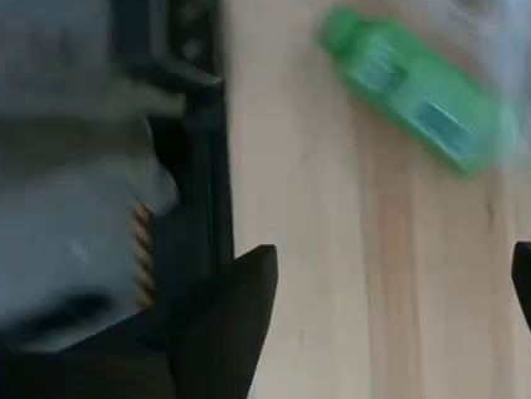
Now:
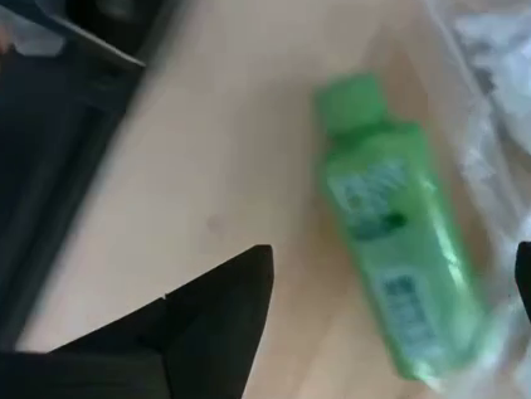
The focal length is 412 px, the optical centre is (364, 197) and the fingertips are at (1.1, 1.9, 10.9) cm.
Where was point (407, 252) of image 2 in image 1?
[417, 88]
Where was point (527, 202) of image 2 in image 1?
[481, 18]
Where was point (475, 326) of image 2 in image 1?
[488, 109]
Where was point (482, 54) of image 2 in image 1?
out of view
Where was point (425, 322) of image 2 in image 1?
[452, 122]
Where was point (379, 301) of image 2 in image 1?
[420, 130]
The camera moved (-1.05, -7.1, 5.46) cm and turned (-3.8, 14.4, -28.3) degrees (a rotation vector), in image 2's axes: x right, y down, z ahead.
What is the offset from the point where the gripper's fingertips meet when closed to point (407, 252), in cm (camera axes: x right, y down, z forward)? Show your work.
In image 1: (417, 88)
Lens distortion: small
With the camera's turn undone = (417, 88) rotated by (3.8, -14.4, 28.3) degrees = (369, 75)
Disparity in y = 75 - 252 = -177 px
Pixels from centre = 75 - 197 = -122 px
Depth = (focal length * move down - pixels from centre * move ahead) / disparity = (412 * (-7.1) - (-122) * 5.46) / (-177) = (-2925.2 - (-666.12)) / (-177) = -2259.08 / (-177) = 12.8 cm
Right of the camera = (x - centre x) * depth / focal length = (407 - 364) * 12.8 / 412 = 1.3 cm
Down from the camera = (y - centre y) * depth / focal length = (252 - 197) * 12.8 / 412 = 1.7 cm
From the fingertips = (right, down, depth) - fingertips = (1.3, 1.7, 12.8) - (1.1, 1.9, 10.9) = (0.2, -0.2, 1.9) cm
Between the fingers? no
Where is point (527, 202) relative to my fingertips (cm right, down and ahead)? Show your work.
In image 1: (481, 18)
Lens distortion: small
With the camera's turn undone = (481, 18) rotated by (3.8, -14.4, 28.3) degrees = (454, 48)
Disparity in y = 48 - 202 = -154 px
Pixels from centre = 48 - 197 = -149 px
Depth = (focal length * move down - pixels from centre * move ahead) / disparity = (412 * (-7.1) - (-149) * 5.46) / (-154) = (-2925.2 - (-813.54)) / (-154) = -2111.66 / (-154) = 13.7 cm
Right of the camera = (x - centre x) * depth / focal length = (527 - 364) * 13.7 / 412 = 5.4 cm
Down from the camera = (y - centre y) * depth / focal length = (202 - 197) * 13.7 / 412 = 0.2 cm
From the fingertips = (right, down, depth) - fingertips = (5.4, 0.2, 13.7) - (1.1, 1.9, 10.9) = (4.3, -1.7, 2.8) cm
Between the fingers? no
